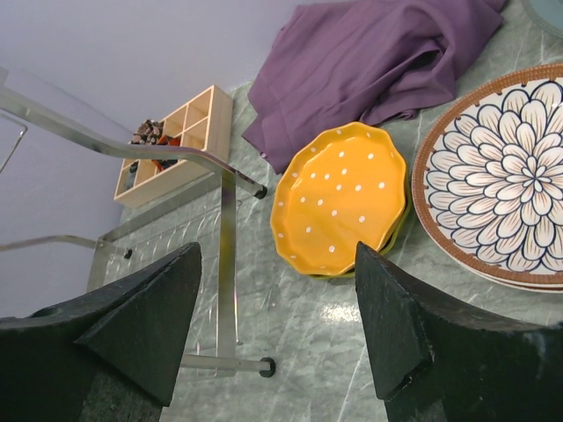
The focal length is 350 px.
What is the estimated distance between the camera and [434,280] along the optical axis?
352 millimetres

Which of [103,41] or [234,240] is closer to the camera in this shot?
[234,240]

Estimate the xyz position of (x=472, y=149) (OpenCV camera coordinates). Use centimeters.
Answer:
(18.9, -6.1, 35.1)

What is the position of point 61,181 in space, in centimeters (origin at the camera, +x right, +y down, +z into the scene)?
(-52.5, -6.4, 79.2)

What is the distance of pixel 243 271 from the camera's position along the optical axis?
52.0 centimetres

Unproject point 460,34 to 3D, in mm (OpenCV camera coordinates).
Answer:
(190, -192, 377)

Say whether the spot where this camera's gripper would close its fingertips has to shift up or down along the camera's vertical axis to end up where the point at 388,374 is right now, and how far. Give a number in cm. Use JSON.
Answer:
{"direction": "down", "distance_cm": 2.8}

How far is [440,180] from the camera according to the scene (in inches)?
13.91

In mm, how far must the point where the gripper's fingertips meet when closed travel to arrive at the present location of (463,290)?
260

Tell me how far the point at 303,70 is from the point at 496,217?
1.189 ft

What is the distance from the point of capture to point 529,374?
0.04 m

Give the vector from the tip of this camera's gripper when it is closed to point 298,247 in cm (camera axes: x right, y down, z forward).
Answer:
(1.9, 3.1, 29.5)

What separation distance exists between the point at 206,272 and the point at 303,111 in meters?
0.30

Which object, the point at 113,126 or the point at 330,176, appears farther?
the point at 113,126

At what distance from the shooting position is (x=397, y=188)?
0.37 meters

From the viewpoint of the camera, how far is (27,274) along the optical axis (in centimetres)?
71.3

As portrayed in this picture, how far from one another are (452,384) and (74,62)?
89.3 cm

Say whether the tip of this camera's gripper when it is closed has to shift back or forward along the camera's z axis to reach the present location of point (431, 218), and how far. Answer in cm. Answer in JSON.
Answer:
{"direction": "forward", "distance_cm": 18.6}

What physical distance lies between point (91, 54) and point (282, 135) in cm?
48.3

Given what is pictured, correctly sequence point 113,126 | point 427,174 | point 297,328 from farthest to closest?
1. point 113,126
2. point 297,328
3. point 427,174

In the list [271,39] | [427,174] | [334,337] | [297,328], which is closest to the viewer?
[427,174]

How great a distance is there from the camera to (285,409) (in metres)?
0.40

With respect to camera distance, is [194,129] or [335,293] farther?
[194,129]

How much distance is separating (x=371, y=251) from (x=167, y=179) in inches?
24.77

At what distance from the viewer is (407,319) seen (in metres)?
0.08

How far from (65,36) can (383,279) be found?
80.9 cm

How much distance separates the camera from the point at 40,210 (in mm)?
750
